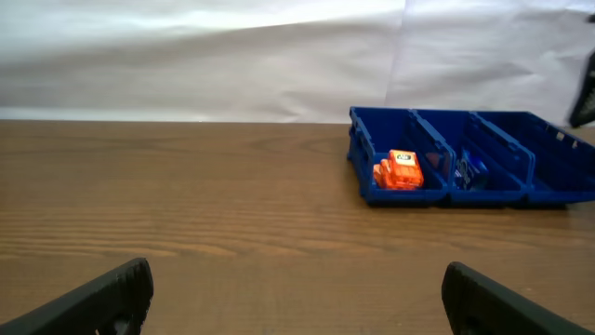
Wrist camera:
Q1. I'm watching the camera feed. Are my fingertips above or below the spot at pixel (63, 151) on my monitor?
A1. Below.

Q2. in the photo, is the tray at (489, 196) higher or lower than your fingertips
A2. Higher.

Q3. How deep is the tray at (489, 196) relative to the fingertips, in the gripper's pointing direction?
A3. 266 millimetres.

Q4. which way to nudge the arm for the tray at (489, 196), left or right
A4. Right.

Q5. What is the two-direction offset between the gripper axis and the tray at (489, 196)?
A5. Right by 233 millimetres / down by 127 millimetres.

